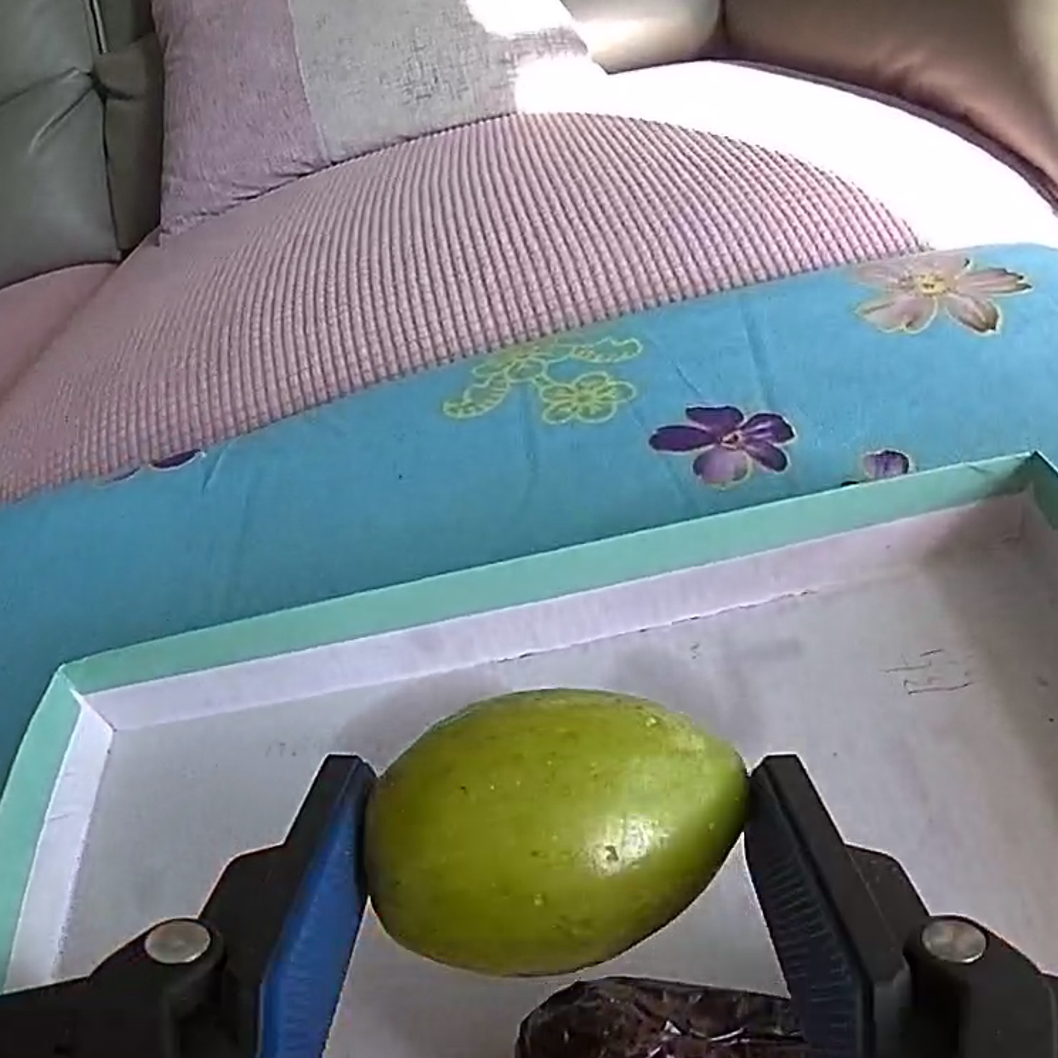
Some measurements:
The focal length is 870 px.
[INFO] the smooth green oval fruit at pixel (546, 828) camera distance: 3.9 inches
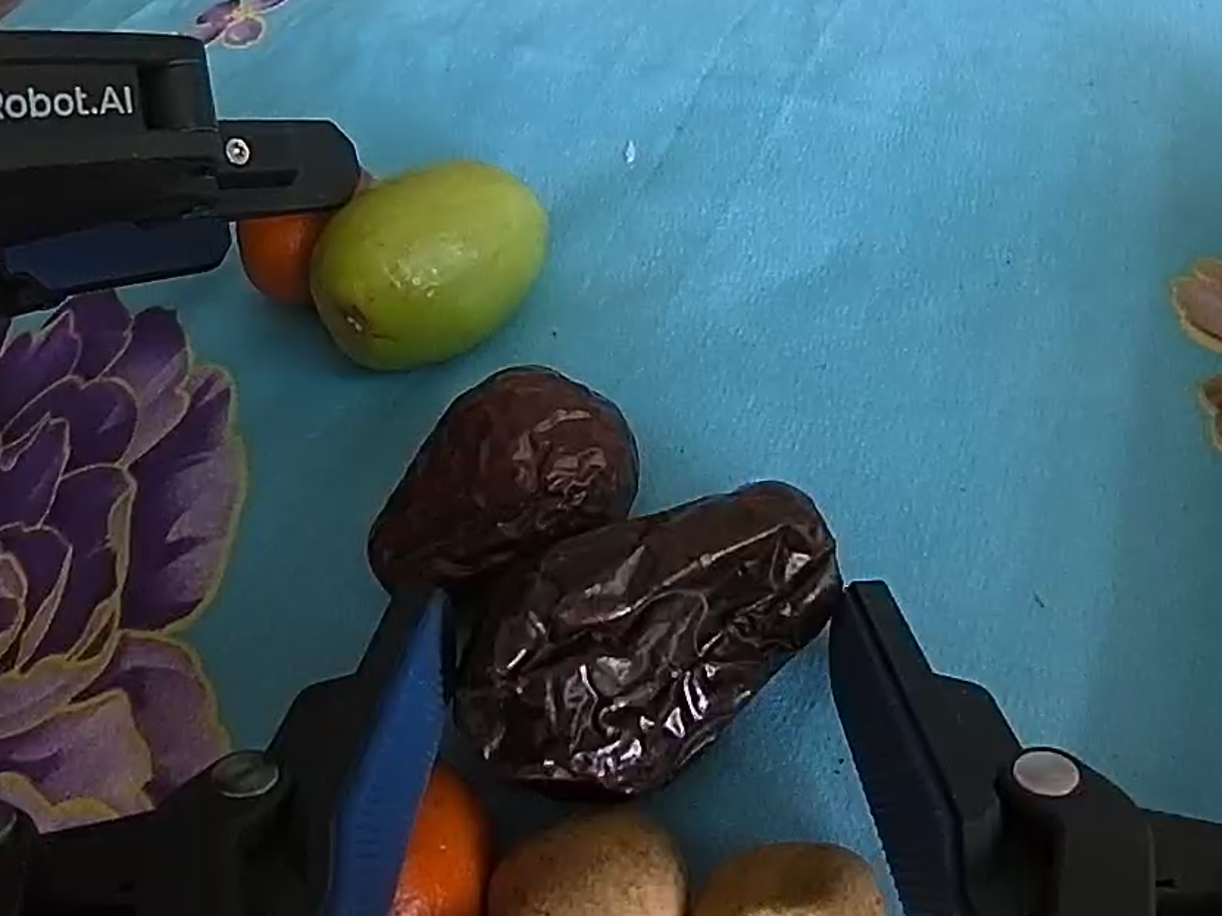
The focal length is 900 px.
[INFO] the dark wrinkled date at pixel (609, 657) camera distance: 4.2 inches
